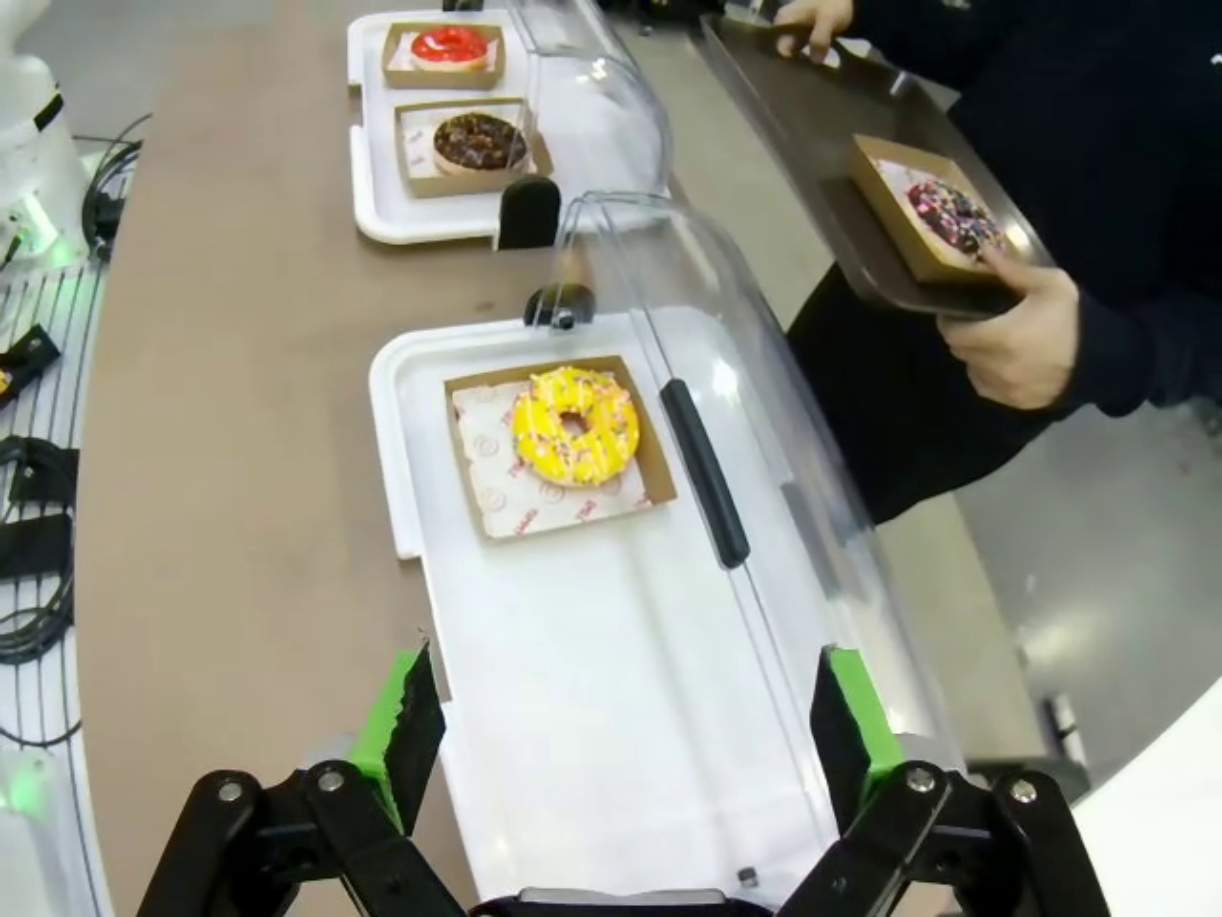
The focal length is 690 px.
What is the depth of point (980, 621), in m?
1.58
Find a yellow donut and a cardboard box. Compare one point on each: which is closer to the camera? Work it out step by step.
Yellow donut: at (575, 459), depth ≈ 48.6 cm
Cardboard box: at (401, 75), depth ≈ 67.0 cm
Compare the depths: 48.6 < 67.0
Answer: yellow donut
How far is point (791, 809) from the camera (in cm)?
43.1
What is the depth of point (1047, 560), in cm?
176.1
